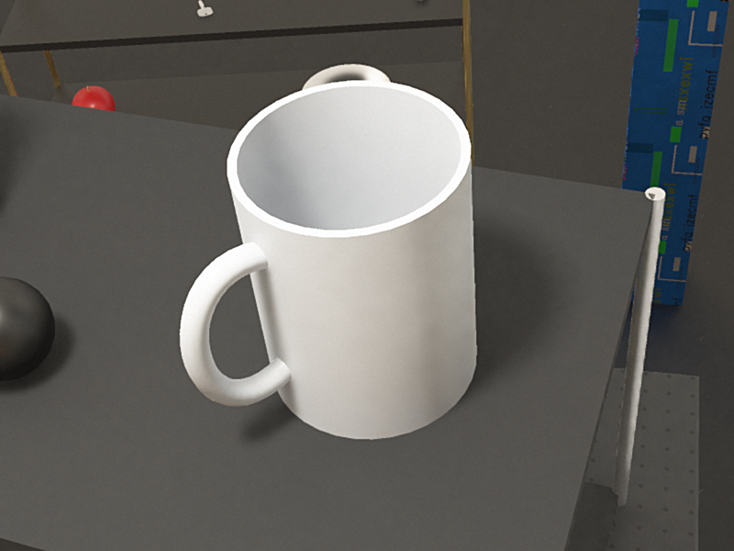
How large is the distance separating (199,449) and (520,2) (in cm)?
250.5

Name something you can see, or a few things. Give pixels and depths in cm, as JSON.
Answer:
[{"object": "mug", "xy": [350, 294], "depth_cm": 38.6}]

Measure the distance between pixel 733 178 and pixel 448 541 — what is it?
202.7 centimetres

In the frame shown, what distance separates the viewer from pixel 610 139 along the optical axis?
2408 millimetres

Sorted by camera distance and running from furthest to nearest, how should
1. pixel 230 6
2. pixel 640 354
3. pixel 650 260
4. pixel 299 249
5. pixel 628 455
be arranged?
pixel 230 6 > pixel 628 455 > pixel 640 354 > pixel 650 260 > pixel 299 249

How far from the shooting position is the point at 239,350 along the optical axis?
1.579 feet

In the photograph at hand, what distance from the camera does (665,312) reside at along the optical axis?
2.055 m

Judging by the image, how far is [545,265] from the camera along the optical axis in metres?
0.501

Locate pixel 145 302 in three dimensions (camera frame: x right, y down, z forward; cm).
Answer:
(-9.7, 1.2, 50.6)

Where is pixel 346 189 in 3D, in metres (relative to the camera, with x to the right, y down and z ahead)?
(-0.008, -0.034, 0.460)

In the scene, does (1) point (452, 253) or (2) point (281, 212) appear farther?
(2) point (281, 212)

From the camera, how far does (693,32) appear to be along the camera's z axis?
5.458ft

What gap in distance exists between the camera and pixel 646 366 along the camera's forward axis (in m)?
1.972

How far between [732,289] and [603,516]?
4.910 feet

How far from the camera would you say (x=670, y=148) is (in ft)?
5.964

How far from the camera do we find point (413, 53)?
2688 mm

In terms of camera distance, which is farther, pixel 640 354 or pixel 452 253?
pixel 640 354

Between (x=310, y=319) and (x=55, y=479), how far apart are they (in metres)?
0.126
